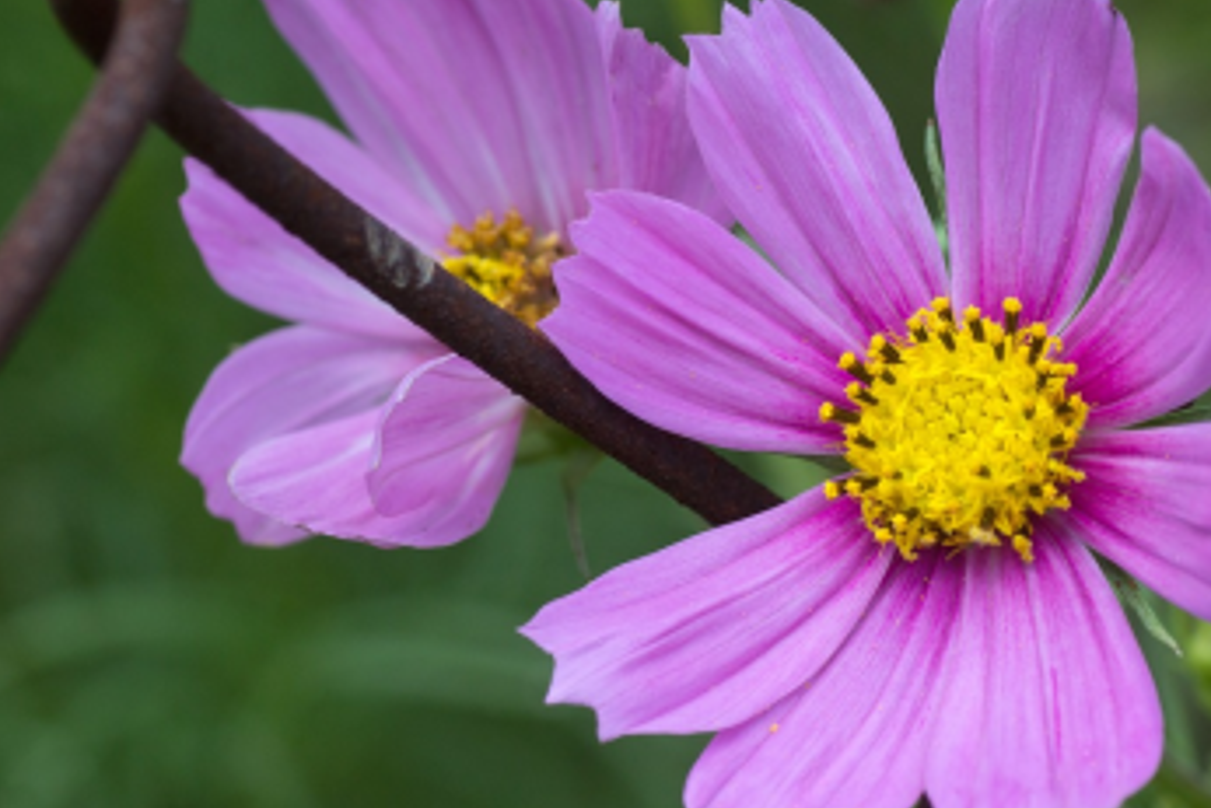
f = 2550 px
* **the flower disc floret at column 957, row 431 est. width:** 0.8 in
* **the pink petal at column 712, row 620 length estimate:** 1.0 in
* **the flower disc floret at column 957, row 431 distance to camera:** 7.9 in
